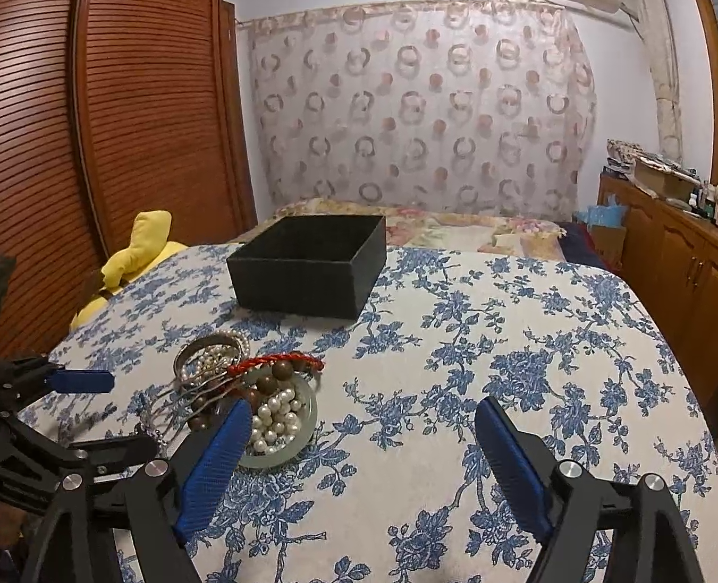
Would you say the spot at (244, 382) is behind the spot at (430, 73), depth-wise, from the camera's view?
=> no
Would you say the spot at (440, 100) is behind the spot at (141, 390), depth-wise, from the camera's view?
=> yes
Would you say the spot at (470, 170) is behind the spot at (594, 298), depth-wise, from the camera's view?
=> yes
depth from camera for the spot at (281, 346)
Reply in plain English.
=> The depth of the spot at (281, 346) is 26.5 centimetres.
Measure the spot at (430, 73) to the spot at (281, 346), straight line. Reply in plain English.
=> The distance separating the spot at (430, 73) and the spot at (281, 346) is roughly 208.4 centimetres.
